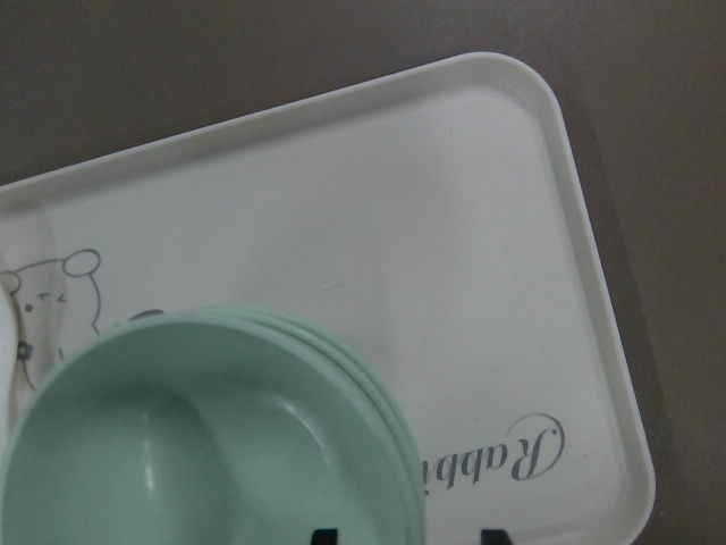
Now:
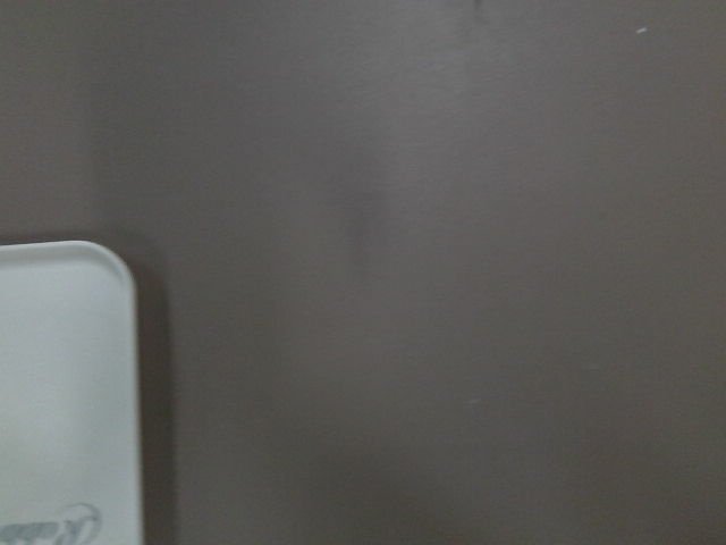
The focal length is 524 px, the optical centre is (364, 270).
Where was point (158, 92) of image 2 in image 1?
out of view
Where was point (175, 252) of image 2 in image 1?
[597, 52]
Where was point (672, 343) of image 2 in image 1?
out of view
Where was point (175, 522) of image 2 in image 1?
[668, 421]
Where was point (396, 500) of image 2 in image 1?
out of view
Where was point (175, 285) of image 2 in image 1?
[606, 97]
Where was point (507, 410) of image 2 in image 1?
out of view
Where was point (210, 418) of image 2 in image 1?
[692, 271]
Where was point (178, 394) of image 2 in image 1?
[640, 246]
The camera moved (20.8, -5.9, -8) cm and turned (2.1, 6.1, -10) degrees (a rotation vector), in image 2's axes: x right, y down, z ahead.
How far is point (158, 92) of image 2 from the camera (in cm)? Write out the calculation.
Match in image 1: out of view, so can't triangulate
Depth: about 32.7 cm
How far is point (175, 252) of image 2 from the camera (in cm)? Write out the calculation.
Match in image 1: (597, 52)
Lens distortion: small
Without the rotation = (597, 52) rotated by (-2.1, -6.1, 10) degrees = (561, 119)
Disparity in x = 561 - 175 = 386 px
Pixels from centre = 561 - 364 = 197 px
Depth = (focal length * move right - pixels from centre * move ahead) / disparity = (524 * 20.8 - 197 * (-8)) / 386 = (10899.2 - (-1576)) / 386 = 12475.2 / 386 = 32.3 cm
